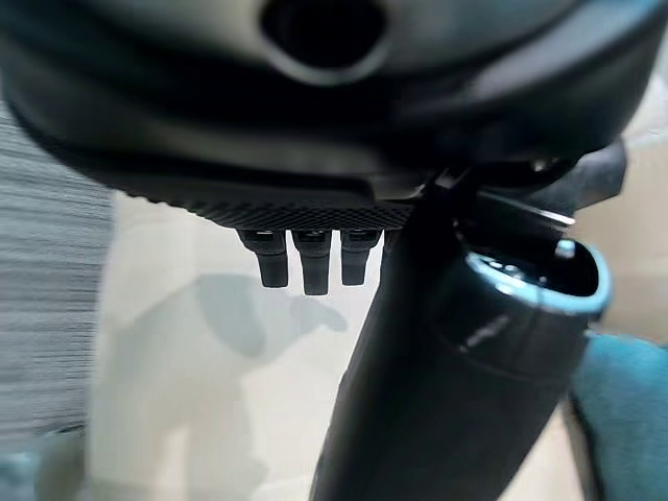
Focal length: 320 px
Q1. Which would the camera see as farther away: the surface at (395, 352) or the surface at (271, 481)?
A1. the surface at (271, 481)

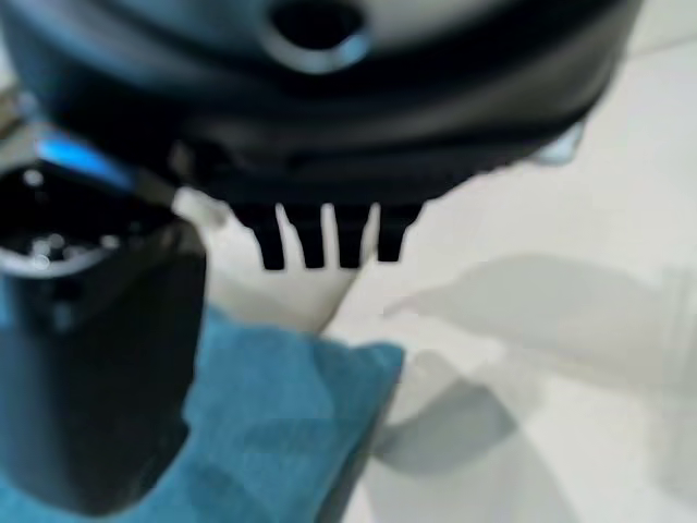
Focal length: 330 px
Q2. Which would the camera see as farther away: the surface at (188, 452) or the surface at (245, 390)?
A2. the surface at (245, 390)

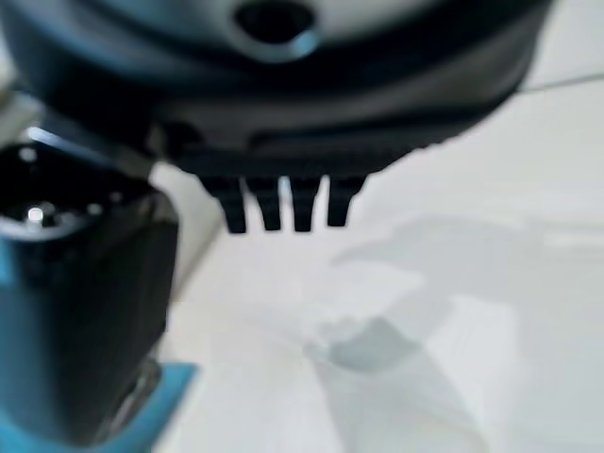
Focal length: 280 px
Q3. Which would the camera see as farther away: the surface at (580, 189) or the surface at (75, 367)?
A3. the surface at (580, 189)

